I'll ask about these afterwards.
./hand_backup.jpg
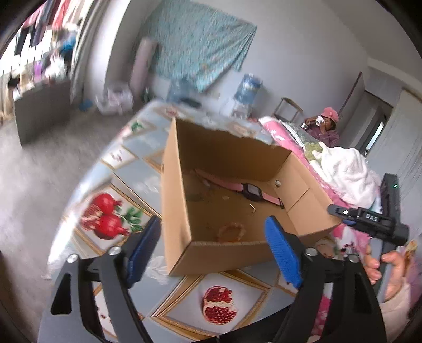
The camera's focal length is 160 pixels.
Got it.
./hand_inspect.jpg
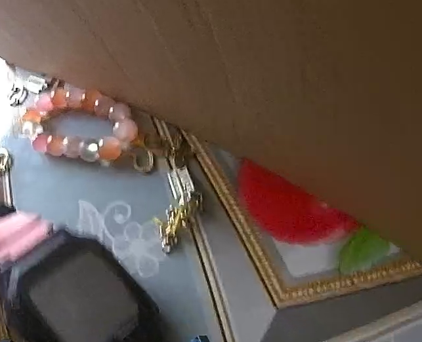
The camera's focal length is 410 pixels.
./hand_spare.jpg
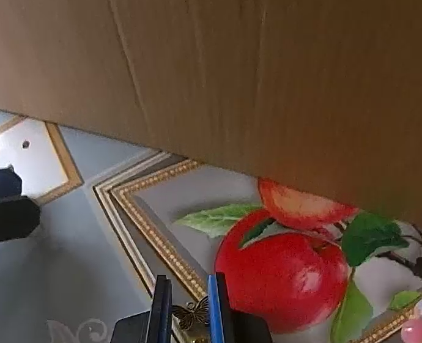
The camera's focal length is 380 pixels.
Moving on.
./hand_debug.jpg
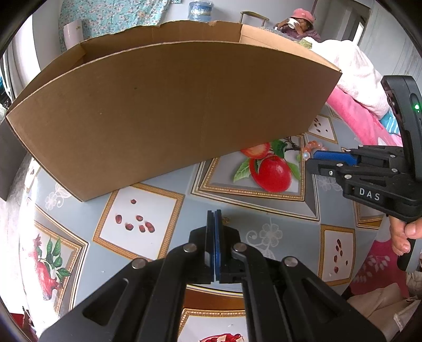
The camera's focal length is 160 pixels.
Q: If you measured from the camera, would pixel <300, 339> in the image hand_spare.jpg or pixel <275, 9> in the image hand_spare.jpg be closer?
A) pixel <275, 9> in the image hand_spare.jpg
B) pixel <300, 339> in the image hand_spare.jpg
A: A
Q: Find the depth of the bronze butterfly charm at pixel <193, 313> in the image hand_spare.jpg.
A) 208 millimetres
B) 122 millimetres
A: B
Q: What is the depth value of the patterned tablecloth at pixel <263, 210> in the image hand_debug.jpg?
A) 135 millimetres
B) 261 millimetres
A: A
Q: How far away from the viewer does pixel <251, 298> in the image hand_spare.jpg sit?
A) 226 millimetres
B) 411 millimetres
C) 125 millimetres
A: C
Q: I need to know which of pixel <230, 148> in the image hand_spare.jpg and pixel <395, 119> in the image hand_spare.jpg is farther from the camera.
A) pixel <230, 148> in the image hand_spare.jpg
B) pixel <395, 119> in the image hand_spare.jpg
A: A
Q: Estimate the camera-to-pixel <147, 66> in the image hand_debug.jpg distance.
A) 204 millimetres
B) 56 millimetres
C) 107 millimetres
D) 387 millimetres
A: B
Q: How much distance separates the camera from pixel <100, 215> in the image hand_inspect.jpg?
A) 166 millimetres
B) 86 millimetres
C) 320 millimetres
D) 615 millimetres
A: A
